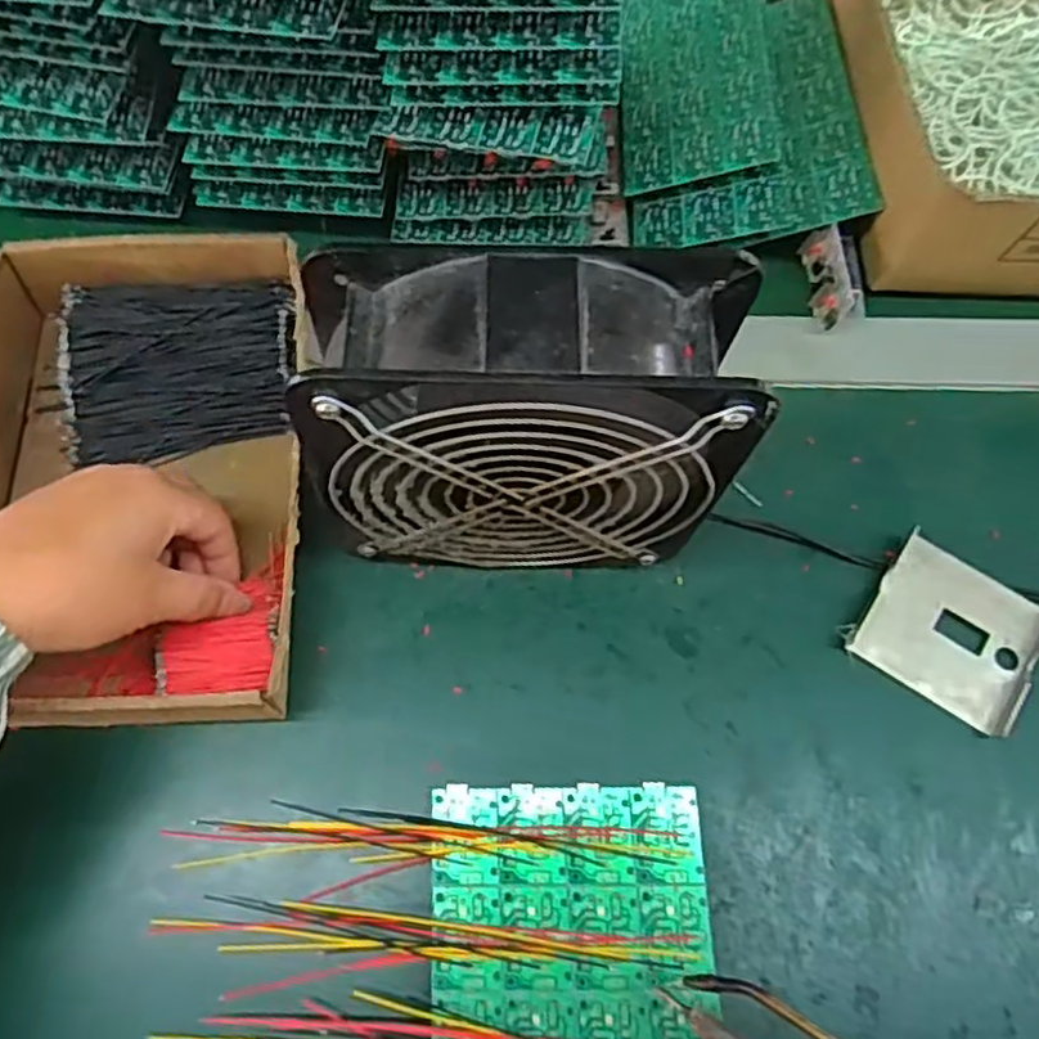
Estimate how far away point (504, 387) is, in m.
0.29
